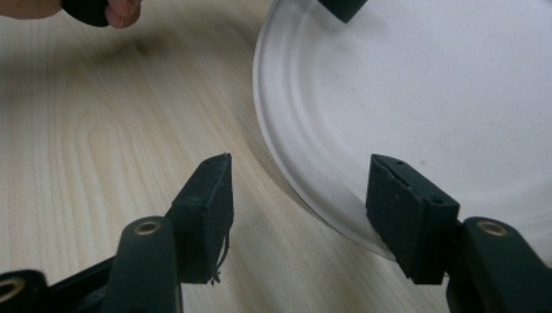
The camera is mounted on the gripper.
What's the distance from my viewpoint to the spot at (54, 35)? Tell me briefly.
Depth: 20.6 cm.
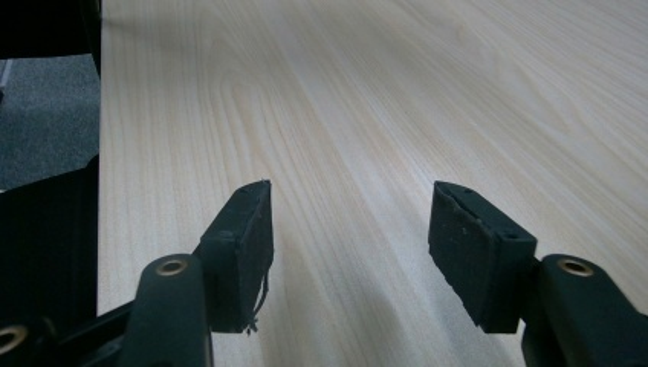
What's the distance from my viewpoint to the spot at (60, 69)? Tell me briefly.
Depth: 159.3 cm.
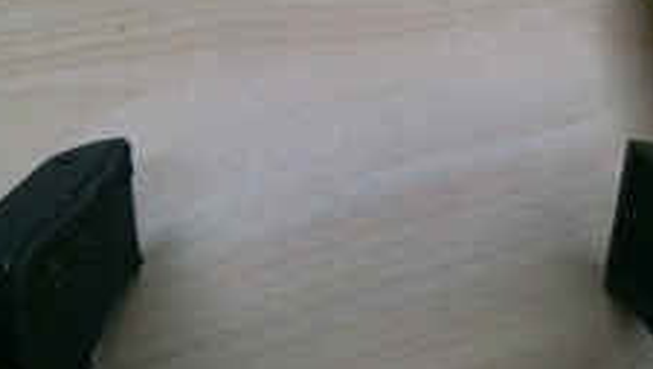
What's the distance from my viewpoint to the spot at (538, 114)? Tell me briefly.
Depth: 12.2 cm.
